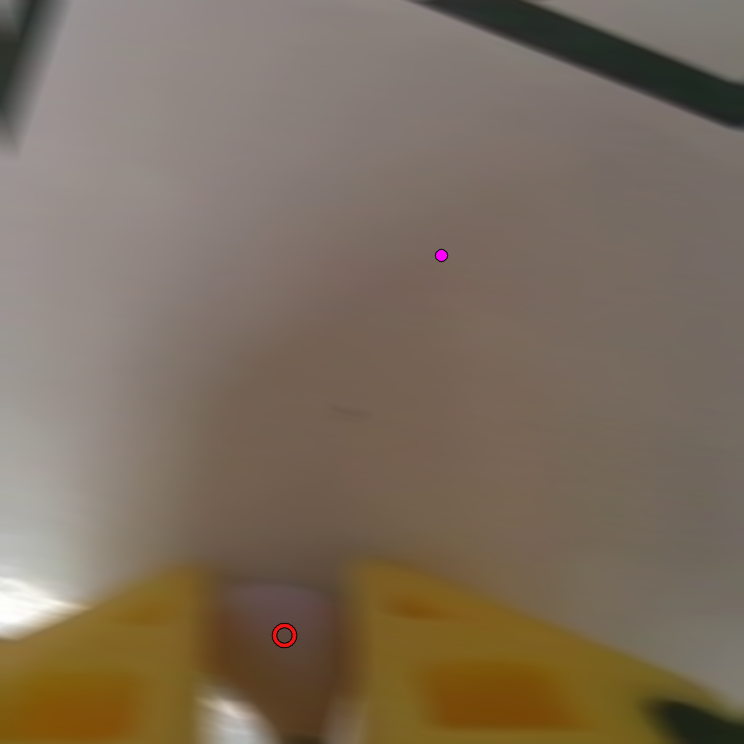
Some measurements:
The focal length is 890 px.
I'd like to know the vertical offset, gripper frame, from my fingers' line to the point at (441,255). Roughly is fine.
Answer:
4 cm up
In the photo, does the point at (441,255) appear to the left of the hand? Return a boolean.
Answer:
false
